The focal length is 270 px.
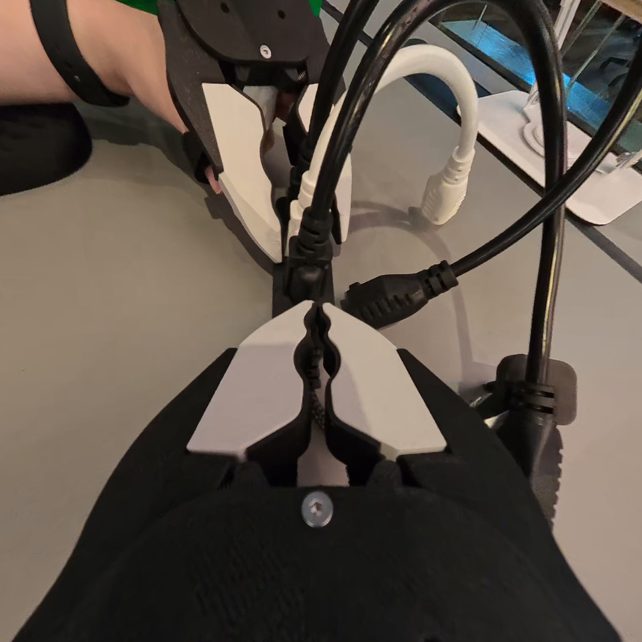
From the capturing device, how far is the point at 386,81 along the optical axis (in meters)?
0.11

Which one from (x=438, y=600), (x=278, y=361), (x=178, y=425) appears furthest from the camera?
(x=278, y=361)

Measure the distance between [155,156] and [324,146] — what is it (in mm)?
190

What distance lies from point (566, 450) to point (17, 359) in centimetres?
33.1

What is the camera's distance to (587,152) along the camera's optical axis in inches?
4.50

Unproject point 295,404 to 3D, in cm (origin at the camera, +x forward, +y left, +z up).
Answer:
(7.5, 0.7, -2.3)

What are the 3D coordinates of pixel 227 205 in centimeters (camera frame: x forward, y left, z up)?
(21.8, 7.6, 9.4)

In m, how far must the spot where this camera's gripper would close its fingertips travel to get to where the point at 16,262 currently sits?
0.19

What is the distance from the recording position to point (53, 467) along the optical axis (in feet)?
0.42

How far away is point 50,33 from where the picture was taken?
16.6cm

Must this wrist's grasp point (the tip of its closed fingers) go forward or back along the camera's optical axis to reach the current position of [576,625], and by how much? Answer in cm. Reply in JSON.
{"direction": "back", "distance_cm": 10.5}

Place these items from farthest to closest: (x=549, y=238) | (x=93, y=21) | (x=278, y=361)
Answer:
(x=93, y=21) → (x=549, y=238) → (x=278, y=361)

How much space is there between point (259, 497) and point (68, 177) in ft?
0.91

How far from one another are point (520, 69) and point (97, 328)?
12.018 feet

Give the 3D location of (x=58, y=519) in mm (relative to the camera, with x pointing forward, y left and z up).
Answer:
(122, 119, -90)

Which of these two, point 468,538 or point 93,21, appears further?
point 93,21

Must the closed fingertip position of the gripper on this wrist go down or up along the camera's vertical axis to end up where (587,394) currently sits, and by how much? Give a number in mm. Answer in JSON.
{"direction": "down", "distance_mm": 60}

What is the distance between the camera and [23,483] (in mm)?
125

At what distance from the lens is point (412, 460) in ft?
0.20

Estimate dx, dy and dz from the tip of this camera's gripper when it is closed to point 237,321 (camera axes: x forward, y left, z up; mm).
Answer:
(31, 53, -7)

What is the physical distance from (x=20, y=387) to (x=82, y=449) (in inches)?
1.94

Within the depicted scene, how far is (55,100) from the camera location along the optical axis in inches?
7.90

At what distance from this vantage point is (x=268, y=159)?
0.819 feet

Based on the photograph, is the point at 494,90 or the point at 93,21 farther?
the point at 494,90

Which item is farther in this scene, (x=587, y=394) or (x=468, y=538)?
(x=587, y=394)

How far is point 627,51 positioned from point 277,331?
202.50 inches

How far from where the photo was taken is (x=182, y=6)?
0.396 feet
